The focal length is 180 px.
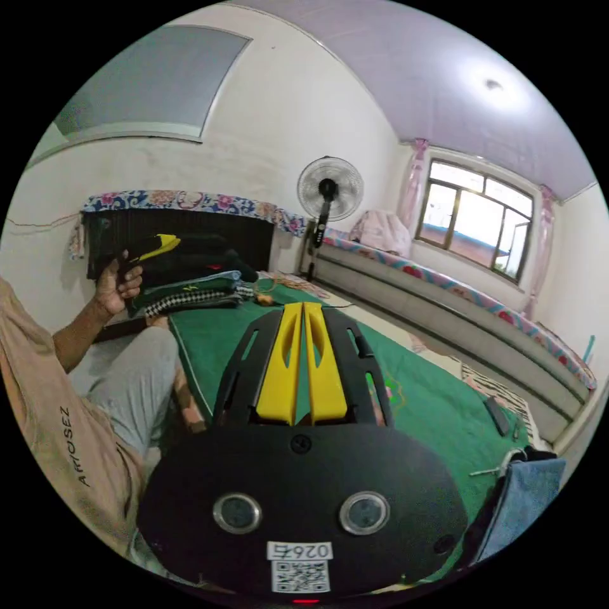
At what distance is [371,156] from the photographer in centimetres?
216.3

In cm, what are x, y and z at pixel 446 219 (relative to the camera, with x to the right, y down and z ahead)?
(284.4, -180.6, 263.2)

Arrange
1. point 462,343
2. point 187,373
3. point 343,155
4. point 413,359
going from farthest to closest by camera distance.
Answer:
1. point 343,155
2. point 462,343
3. point 413,359
4. point 187,373

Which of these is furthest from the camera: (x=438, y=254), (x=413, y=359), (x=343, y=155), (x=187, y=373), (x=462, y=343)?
(x=438, y=254)

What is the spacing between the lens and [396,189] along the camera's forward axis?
9.472 feet

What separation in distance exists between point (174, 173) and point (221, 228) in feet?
2.169

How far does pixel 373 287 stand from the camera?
5.943 feet

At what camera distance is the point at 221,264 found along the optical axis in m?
0.842

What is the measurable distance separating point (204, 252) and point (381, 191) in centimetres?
336.6

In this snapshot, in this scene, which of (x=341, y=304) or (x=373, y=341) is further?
(x=341, y=304)

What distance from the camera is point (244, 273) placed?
3.244ft

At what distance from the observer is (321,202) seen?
4.923 feet

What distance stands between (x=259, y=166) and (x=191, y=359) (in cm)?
178.5

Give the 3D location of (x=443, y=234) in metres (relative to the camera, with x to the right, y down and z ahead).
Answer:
(2.792, -1.507, 2.766)

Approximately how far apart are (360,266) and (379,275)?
23.6cm

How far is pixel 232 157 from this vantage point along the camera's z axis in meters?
1.189

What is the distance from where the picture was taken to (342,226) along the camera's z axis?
2.652 m

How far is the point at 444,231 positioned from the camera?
8.989ft

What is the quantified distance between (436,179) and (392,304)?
325.3 centimetres

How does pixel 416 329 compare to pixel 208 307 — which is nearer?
pixel 208 307

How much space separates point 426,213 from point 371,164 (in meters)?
1.599

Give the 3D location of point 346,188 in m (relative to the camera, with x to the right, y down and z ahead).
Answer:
(0.362, -1.065, 1.336)

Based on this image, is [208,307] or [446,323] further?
[446,323]
